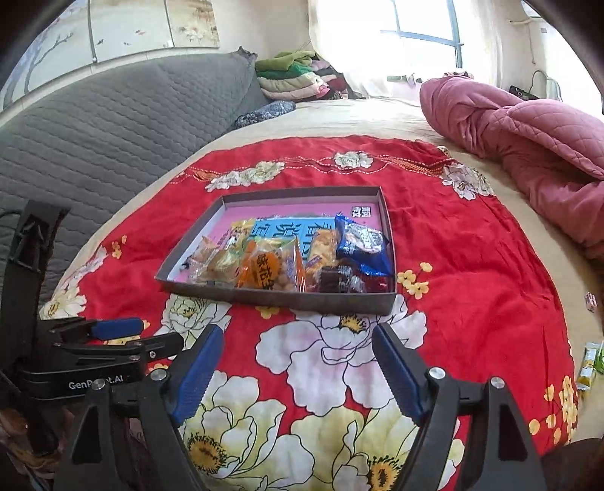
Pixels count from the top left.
Relative to the camera, the spot at pixel (171, 182) sits at a depth of 61 centimeters.
The 3D distance between the spot at pixel (285, 366) and the spot at pixel (390, 150) comes to 53 centimeters.
The nearer to the camera, of the spot at pixel (114, 310) and the spot at pixel (476, 135), is the spot at pixel (114, 310).
From the lens, the spot at pixel (179, 206) is about 48 centimeters away.
Depth-wise, of the spot at pixel (198, 186) and the spot at pixel (285, 366), the nearer is the spot at pixel (285, 366).
In this image, the depth of the spot at pixel (390, 150) is roughly 49 centimeters.
